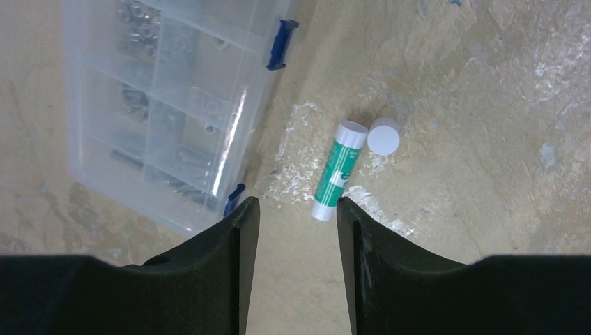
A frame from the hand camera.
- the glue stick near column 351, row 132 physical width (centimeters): 1.8
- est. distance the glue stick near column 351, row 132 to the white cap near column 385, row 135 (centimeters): 2.1
